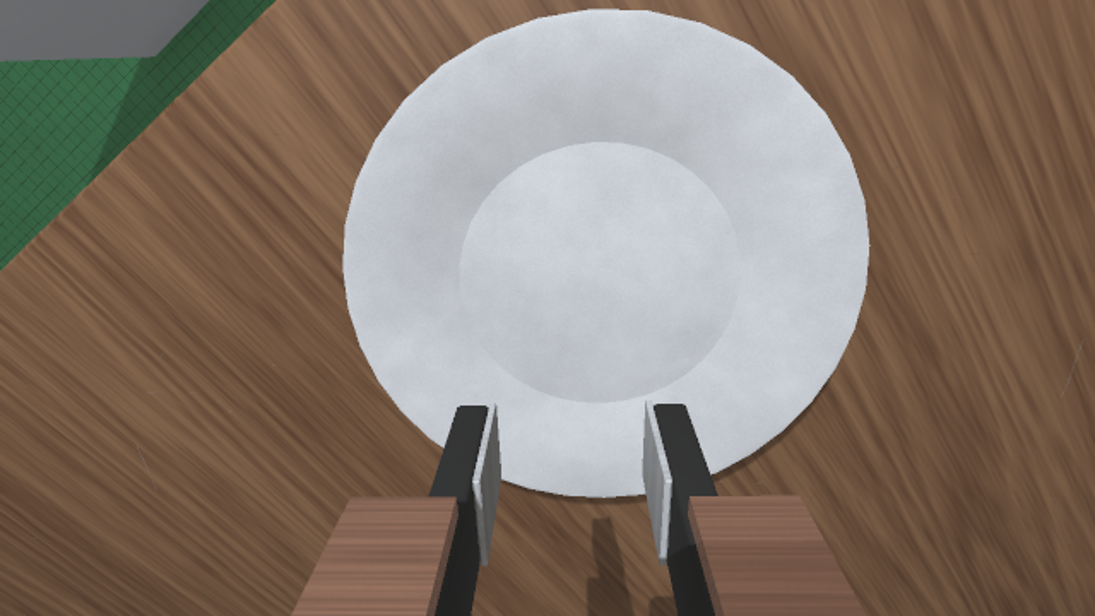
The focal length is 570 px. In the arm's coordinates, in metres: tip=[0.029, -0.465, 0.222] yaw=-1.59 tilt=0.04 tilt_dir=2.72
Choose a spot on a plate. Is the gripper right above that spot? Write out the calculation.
Plate: pixel (606, 245)
Going straight down, the gripper lands at: (572, 249)
Gap right in the image ≈ 0.015 m
Gap up in the image ≈ 0.001 m
Image right, in the arm's axes = (cos(yaw), sin(yaw)) = (cos(-1.59), sin(-1.59)) = (-0.019, -1.000)
Image up, in the arm's axes = (-sin(yaw), cos(yaw)) = (1.000, -0.019)
Move = gap right * image right + gap up * image up = 0.015 * (-0.019, -1.000) + 0.001 * (1.000, -0.019) = (0.001, -0.015) m
New position = tip + move = (0.029, -0.465) + (0.001, -0.015) = (0.030, -0.480) m
Distance to move = sqrt(0.001^2 + (-0.015)^2) = 0.015 m
Lined up (within 0.02 m)? 0.015 < 0.02, so yes
